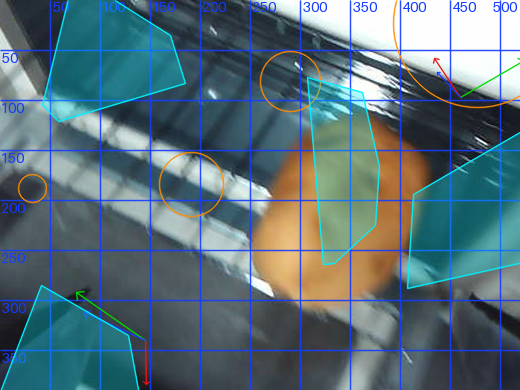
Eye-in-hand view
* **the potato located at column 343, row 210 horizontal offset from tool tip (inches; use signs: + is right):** 0.9
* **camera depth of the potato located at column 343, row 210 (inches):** 7.7
